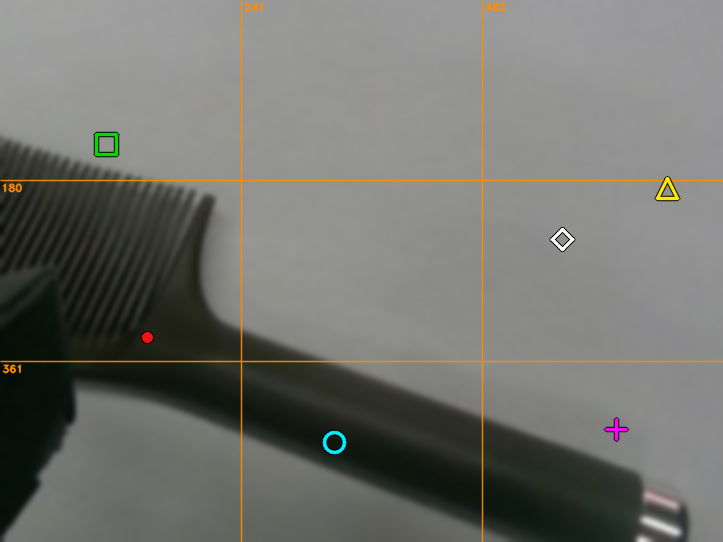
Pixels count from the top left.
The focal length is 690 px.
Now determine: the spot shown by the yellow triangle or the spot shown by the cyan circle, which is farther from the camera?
The spot shown by the yellow triangle
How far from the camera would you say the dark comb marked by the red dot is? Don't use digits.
Six inches
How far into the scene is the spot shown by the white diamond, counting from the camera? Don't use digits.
Six inches
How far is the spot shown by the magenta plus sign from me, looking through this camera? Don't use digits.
Six inches
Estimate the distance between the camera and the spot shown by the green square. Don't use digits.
Six inches
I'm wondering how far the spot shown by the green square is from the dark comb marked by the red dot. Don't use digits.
Two inches
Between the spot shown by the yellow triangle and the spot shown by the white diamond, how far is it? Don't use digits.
One inch
